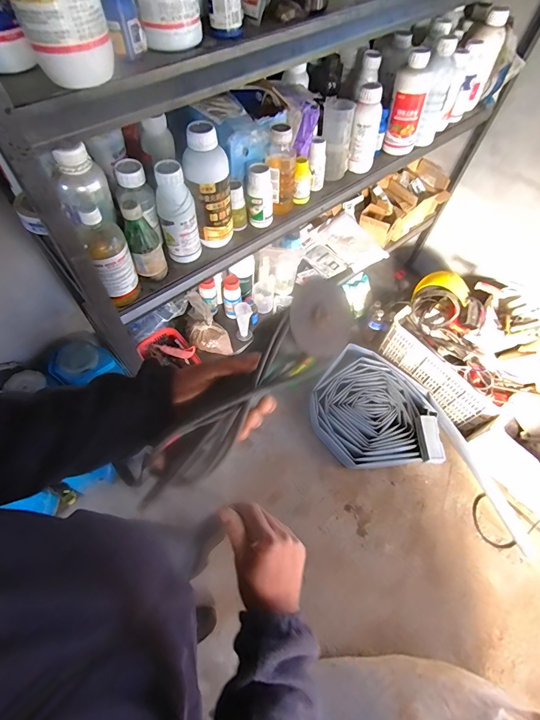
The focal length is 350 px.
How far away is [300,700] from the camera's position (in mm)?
365

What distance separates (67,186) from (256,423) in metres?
0.52

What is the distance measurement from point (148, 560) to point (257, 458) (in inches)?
39.09

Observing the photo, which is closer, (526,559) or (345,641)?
(345,641)

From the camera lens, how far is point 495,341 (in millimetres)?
1468

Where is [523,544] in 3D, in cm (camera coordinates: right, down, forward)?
(104.1, 75.8, 145.6)

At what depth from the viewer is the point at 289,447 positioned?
1.58m

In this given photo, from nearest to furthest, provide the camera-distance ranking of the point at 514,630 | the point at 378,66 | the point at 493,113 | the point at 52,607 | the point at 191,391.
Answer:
the point at 52,607, the point at 191,391, the point at 378,66, the point at 493,113, the point at 514,630

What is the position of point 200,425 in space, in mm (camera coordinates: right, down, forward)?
(-72, 68, 368)

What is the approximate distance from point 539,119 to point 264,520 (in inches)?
59.23

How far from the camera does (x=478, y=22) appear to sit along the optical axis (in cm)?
103.5

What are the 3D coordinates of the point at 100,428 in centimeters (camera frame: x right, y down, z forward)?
(-18.2, 7.4, 37.9)

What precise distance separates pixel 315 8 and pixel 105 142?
43.2 cm

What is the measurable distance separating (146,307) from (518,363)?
1.47m

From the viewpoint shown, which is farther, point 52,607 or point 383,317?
point 383,317

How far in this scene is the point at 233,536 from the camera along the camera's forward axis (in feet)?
1.40

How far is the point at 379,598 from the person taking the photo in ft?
4.43

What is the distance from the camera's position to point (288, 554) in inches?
16.57

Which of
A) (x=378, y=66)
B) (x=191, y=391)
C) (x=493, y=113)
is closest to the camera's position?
(x=191, y=391)

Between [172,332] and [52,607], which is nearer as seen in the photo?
[52,607]

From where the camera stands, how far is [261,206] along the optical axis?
800mm

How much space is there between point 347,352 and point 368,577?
965mm

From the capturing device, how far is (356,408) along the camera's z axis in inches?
65.04
